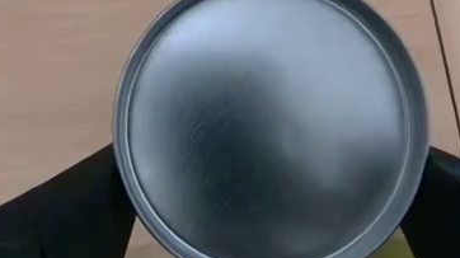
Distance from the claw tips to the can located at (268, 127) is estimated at 18 millimeters.
